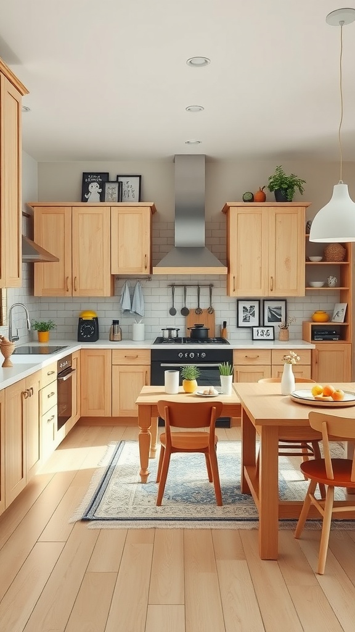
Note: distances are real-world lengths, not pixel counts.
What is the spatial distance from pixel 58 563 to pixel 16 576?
0.76 ft

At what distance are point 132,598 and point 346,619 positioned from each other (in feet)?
3.15

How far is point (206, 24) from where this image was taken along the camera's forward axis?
3195 millimetres

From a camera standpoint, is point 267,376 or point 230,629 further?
point 267,376

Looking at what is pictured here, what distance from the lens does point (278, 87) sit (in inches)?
163

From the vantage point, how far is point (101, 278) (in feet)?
20.0

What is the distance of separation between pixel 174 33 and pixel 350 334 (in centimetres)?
385

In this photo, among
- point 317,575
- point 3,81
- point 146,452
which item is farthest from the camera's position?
point 146,452

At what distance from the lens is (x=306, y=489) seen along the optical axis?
4.09 m

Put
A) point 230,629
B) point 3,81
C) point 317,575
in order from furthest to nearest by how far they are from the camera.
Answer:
point 3,81
point 317,575
point 230,629

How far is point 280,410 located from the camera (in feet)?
10.5

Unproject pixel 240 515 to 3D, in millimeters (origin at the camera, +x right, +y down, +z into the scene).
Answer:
(406, 1277, 3631)

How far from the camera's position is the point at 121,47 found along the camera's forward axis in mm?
3477

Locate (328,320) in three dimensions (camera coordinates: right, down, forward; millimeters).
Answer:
(1719, 46, 6418)

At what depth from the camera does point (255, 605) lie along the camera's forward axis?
2.58m

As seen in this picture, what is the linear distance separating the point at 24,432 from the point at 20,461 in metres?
0.19

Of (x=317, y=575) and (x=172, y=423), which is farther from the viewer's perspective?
(x=172, y=423)

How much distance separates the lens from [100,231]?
6086 mm

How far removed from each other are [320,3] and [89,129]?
269cm

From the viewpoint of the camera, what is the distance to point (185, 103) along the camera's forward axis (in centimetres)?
448

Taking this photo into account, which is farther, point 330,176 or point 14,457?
point 330,176

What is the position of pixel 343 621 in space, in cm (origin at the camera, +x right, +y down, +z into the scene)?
(72, 132, 244)

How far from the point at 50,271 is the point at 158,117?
2.14 meters
